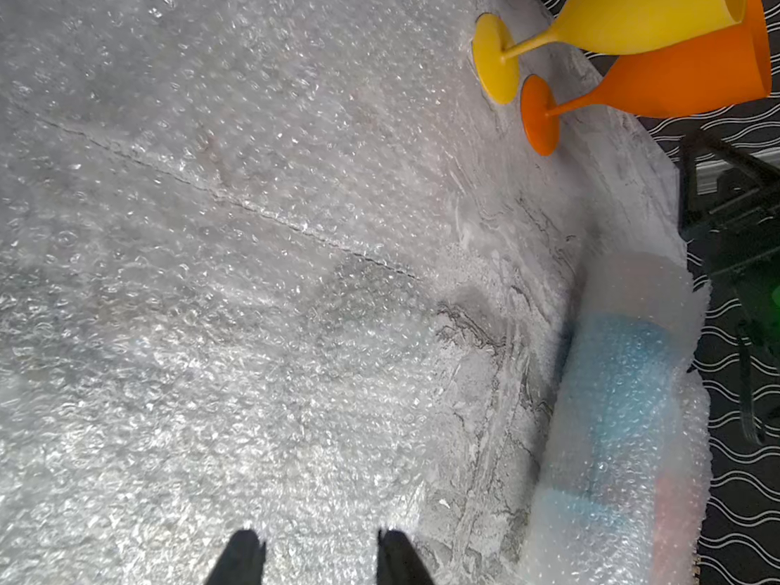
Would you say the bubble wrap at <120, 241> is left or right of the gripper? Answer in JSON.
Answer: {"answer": "left"}
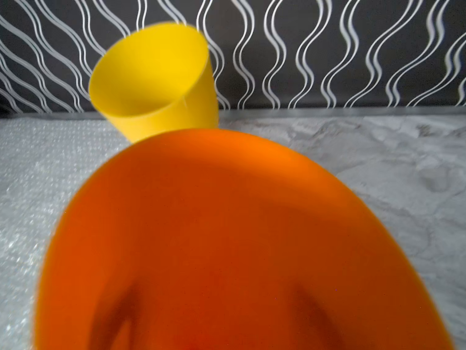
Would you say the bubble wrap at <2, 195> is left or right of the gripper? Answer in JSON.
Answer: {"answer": "left"}
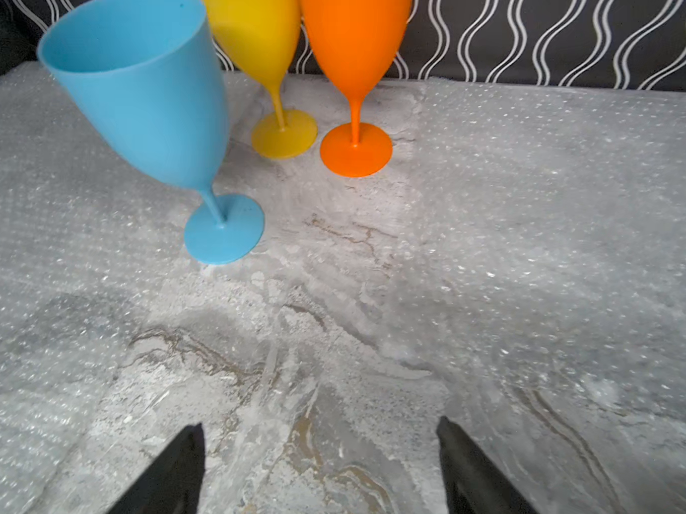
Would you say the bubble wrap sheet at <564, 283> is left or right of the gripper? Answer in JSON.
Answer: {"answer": "right"}
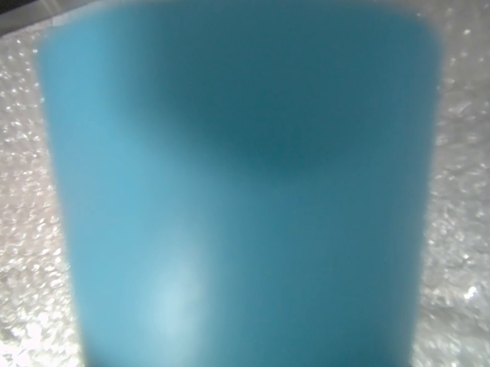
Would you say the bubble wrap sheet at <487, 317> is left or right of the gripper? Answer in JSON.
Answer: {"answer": "right"}
